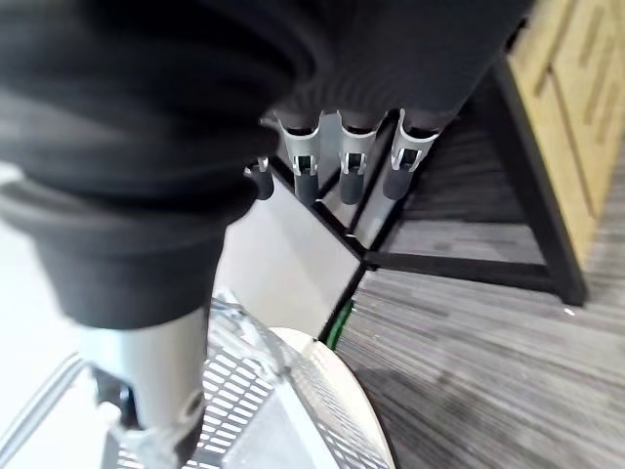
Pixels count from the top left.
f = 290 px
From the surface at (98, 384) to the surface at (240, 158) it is 60 millimetres.
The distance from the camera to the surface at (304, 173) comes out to 183 millimetres.
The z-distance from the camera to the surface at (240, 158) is 58 millimetres.
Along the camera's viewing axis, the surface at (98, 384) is 67 millimetres out.
